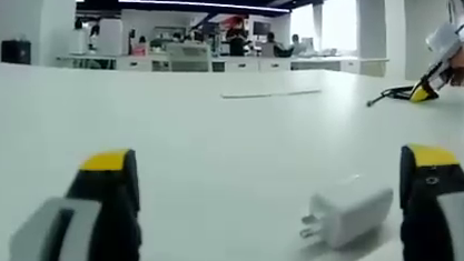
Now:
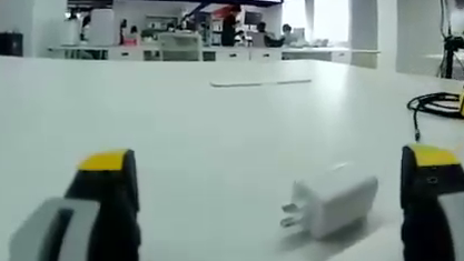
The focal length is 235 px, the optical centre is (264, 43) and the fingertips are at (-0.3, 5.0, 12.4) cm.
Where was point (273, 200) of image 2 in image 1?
[288, 211]
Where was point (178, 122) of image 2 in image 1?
[189, 133]
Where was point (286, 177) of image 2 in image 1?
[300, 188]
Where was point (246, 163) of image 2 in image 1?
[259, 175]
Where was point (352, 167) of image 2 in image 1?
[366, 178]
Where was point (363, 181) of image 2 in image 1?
[379, 192]
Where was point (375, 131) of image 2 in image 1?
[386, 141]
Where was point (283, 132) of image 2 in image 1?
[295, 143]
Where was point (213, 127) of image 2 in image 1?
[224, 138]
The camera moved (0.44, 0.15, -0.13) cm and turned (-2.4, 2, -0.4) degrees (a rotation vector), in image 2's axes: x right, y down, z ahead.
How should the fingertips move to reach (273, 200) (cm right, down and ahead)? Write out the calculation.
In image 1: (288, 211)
Lens distortion: too large to triangulate
Estimated depth ≈ 15.1 cm
Right of the camera ≈ 0.7 cm
Down from the camera ≈ 12.1 cm
Offset = (right, down, depth) − fingertips = (0.7, 12.1, 15.1) − (-0.3, 5.0, 12.4) = (1.0, 7.1, 2.7) cm
If I closed now, would that point be between the fingertips? no
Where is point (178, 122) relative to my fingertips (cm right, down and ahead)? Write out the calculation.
In image 1: (189, 133)
Lens distortion: too large to triangulate
Estimated depth ≈ 30.9 cm
Right of the camera ≈ -12.4 cm
Down from the camera ≈ 11.5 cm
Offset = (right, down, depth) − fingertips = (-12.4, 11.5, 30.9) − (-0.3, 5.0, 12.4) = (-12.1, 6.5, 18.5) cm
If I closed now, would that point be between the fingertips? no
